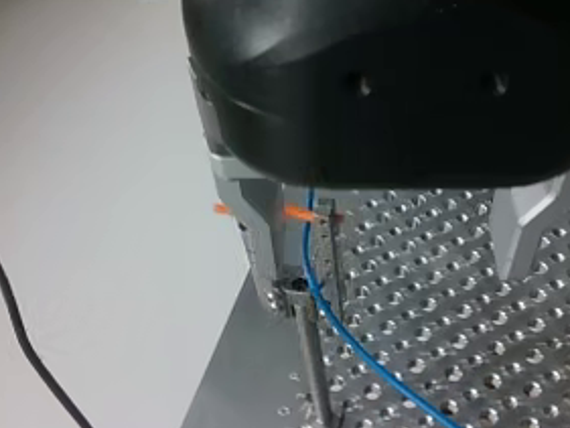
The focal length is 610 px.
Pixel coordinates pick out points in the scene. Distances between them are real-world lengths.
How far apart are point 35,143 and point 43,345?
20.9 cm

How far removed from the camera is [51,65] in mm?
616

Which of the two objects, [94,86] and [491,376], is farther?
[94,86]

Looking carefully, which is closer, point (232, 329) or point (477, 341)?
point (477, 341)

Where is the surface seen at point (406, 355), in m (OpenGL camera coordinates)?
(0.066, -0.077, -0.328)

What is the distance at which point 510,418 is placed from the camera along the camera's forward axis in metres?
0.30

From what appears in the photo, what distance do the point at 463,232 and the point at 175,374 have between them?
0.639ft

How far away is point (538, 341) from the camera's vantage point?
323 mm

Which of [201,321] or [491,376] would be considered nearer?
[491,376]

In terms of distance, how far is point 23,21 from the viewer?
0.68 meters

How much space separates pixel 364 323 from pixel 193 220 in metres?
0.16

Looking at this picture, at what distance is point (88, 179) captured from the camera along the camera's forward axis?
497mm

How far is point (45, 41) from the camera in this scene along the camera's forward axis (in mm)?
647

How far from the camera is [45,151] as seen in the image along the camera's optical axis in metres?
0.53

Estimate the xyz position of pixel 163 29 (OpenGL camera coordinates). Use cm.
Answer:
(-12.0, 18.4, -63.8)

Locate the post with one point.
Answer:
(313,362)

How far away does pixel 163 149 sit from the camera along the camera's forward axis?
50.7 cm

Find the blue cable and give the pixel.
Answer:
(366,362)

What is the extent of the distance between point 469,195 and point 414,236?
0.05m
